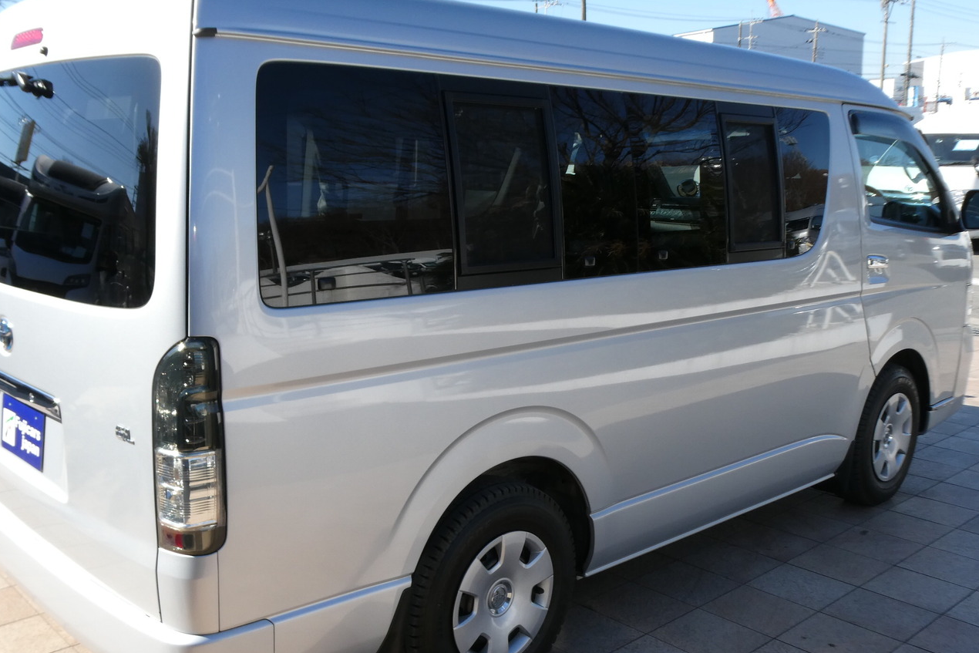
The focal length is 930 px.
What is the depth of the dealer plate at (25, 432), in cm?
257.5
